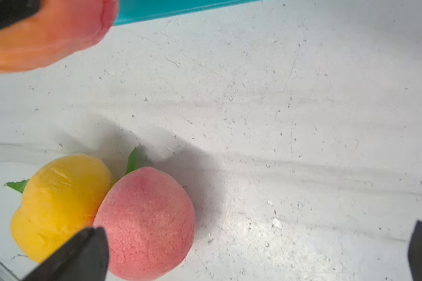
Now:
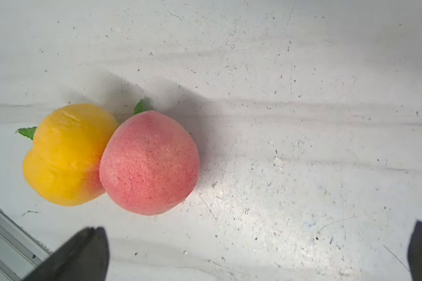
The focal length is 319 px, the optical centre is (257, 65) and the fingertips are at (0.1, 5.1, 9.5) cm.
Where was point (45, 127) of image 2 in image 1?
[34, 187]
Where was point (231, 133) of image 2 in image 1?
[228, 189]
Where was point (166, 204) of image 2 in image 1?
[161, 272]
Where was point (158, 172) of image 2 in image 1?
[152, 243]
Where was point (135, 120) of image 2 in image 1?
[128, 182]
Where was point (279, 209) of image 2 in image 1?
[277, 272]
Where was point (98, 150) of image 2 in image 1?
[91, 211]
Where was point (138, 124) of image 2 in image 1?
[132, 188]
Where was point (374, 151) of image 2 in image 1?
[376, 219]
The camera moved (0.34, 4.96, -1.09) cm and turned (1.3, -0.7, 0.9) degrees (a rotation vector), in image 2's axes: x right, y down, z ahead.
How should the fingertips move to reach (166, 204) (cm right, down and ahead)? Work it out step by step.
Same point in image 1: (161, 272)
Lens distortion: small
Without the rotation = (161, 272) rotated by (-1.3, 0.7, -0.9) degrees = (167, 283)
Disparity in y = 283 - 204 = 79 px
Pixels from centre = 283 - 65 = 218 px
Depth = (focal length * move down - pixels from centre * move ahead) / disparity = (319 * 4.96 - 218 * (-1.09)) / 79 = (1582.24 - (-237.62)) / 79 = 1819.86 / 79 = 23.0 cm
Right of the camera ≈ -6.5 cm
Down from the camera ≈ 9.4 cm
Offset = (right, down, depth) - fingertips = (-6.5, 9.4, 23.0) - (0.1, 5.1, 9.5) = (-6.6, 4.3, 13.5) cm
Between the fingers? no
